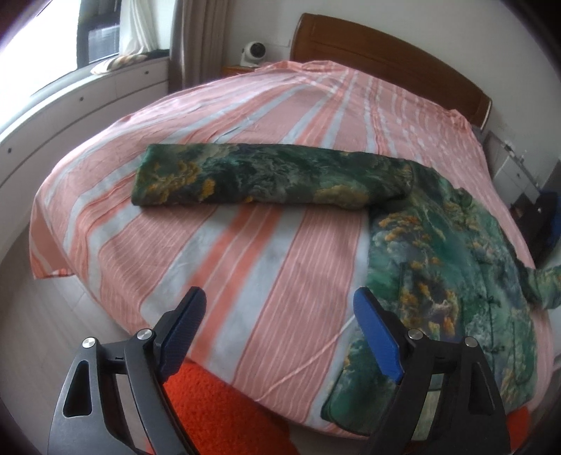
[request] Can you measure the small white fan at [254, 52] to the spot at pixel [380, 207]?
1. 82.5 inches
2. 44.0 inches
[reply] 1
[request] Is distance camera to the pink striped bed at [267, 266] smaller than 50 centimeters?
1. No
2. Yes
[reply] 2
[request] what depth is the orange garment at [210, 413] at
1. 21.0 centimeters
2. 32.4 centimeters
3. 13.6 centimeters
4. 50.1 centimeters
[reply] 3
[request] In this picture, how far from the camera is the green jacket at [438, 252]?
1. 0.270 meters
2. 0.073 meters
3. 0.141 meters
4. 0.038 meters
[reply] 1
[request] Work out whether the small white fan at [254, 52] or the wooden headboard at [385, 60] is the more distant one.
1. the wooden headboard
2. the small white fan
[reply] 2
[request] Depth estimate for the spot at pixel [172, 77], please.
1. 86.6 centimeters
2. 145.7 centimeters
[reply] 2
